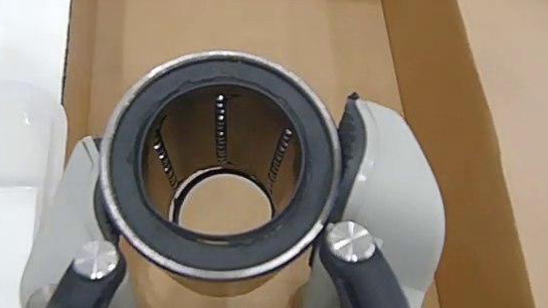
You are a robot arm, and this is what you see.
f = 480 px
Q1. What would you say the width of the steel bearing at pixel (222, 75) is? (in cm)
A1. approximately 5.2 centimeters

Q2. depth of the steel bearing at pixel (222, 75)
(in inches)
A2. approximately 4.4 inches

